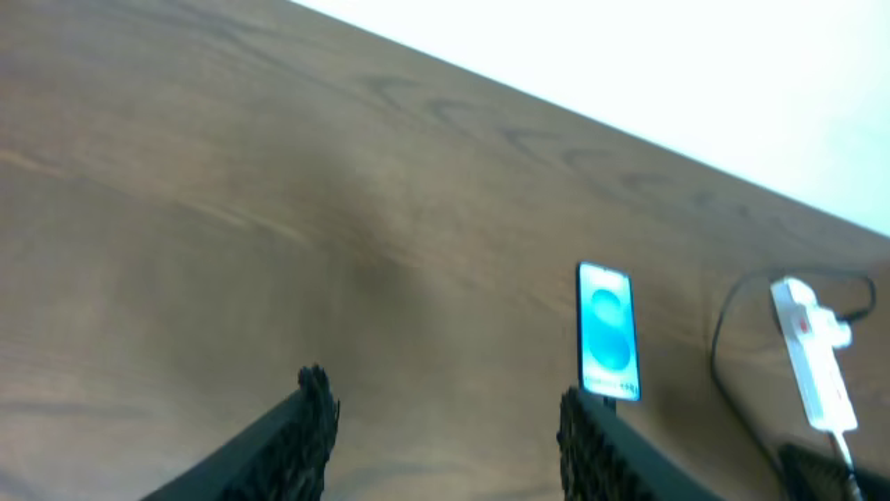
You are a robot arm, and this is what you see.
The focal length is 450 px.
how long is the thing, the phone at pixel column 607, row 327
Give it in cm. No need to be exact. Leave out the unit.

16

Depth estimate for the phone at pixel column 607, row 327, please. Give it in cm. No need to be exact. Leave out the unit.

52

